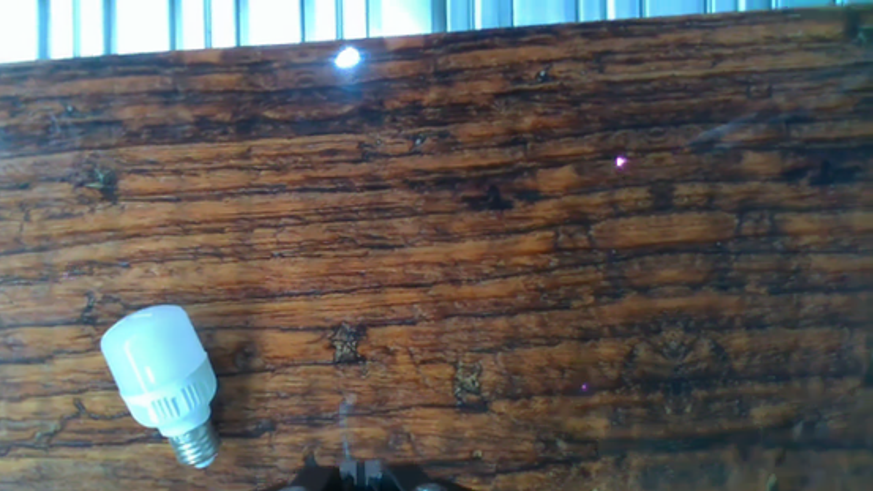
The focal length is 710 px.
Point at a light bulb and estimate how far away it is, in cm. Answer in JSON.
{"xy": [152, 348], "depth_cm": 38.0}
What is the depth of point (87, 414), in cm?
42.9
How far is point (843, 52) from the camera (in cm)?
43.1
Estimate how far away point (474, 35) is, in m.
0.43
